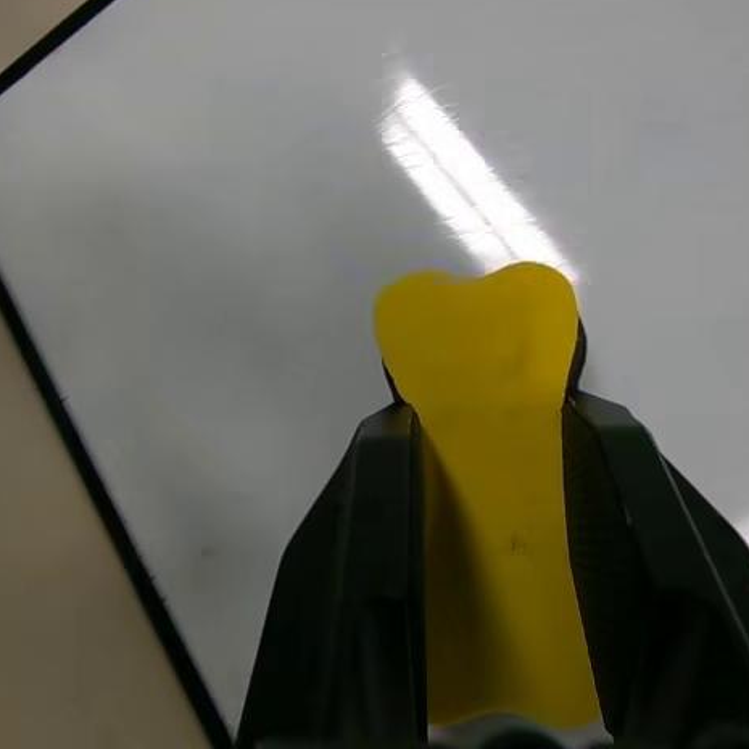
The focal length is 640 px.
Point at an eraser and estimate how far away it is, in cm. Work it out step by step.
Pixel: (482, 379)
Opposite edges: (473, 278), (510, 713)
Size in the image = sqrt((510 - 473)^2 + (713 - 278)^2) = 437 px
Actual size ≈ 6.3 cm
Depth = focal length * actual size / size in the image = 640 * 6.3 / 437 = 9.2 cm
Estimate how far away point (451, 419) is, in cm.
9.3
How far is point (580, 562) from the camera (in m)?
0.083
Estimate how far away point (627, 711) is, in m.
0.068
